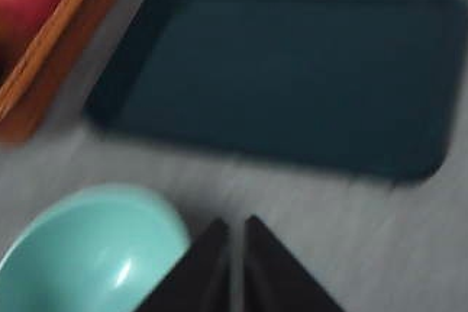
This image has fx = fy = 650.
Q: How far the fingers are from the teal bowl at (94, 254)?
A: 31.0 cm
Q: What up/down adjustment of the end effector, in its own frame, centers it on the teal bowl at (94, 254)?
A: down 17.7 cm
